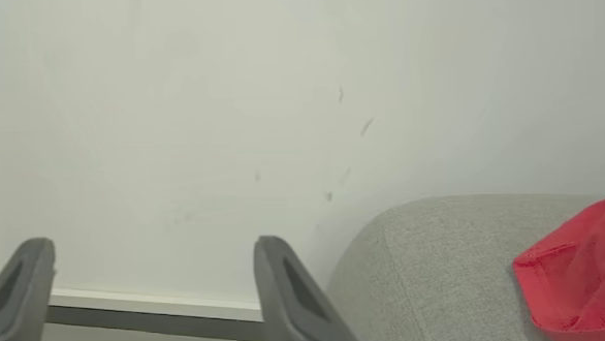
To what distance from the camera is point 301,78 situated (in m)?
0.595

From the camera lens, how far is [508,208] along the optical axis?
473 millimetres

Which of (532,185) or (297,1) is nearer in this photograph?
(297,1)

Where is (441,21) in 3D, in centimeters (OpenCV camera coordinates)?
(13.5, -14.9, 58.1)

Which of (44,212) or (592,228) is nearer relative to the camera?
(592,228)

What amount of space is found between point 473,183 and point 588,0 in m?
0.208

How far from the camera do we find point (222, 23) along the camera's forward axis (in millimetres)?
566

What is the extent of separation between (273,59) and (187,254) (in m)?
0.285

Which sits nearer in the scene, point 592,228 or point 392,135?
point 592,228

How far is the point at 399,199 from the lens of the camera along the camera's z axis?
66.1 cm

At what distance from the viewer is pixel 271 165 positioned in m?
0.635

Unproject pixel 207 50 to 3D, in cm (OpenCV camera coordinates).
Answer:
(-10.7, -13.6, 57.6)

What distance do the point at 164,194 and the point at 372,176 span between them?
0.259 meters

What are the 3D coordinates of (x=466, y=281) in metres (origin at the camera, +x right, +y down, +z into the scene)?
(0.113, 0.079, 0.383)

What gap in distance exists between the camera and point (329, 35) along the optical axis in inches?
22.80

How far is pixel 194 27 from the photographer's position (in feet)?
1.854

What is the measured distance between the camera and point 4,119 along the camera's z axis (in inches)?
23.17

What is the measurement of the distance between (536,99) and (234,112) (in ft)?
1.056

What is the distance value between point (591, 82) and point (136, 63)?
1.591ft

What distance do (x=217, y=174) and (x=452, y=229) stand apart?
11.70 inches

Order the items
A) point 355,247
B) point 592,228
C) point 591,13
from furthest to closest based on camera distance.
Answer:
point 591,13 → point 355,247 → point 592,228

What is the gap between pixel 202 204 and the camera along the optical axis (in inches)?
25.64

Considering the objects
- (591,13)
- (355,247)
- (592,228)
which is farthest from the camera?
(591,13)
